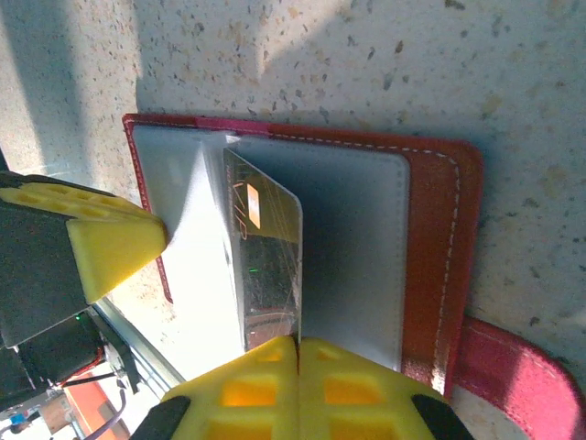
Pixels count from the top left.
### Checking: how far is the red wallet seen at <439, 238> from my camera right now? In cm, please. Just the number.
7.6

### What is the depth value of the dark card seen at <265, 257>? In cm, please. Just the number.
10.7

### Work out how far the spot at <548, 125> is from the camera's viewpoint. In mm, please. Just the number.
60

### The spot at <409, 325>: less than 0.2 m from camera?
Yes

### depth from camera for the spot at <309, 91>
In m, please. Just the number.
0.093

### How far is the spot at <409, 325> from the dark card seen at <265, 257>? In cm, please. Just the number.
4.4

